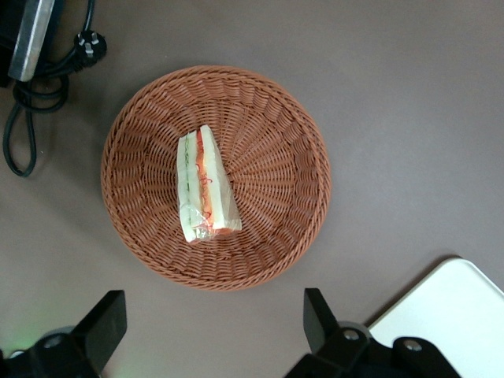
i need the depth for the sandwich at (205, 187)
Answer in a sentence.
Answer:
I'd estimate 34.4 cm.
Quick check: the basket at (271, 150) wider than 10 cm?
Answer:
yes
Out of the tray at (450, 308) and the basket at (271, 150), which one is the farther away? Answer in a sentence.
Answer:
The tray is the farther one.
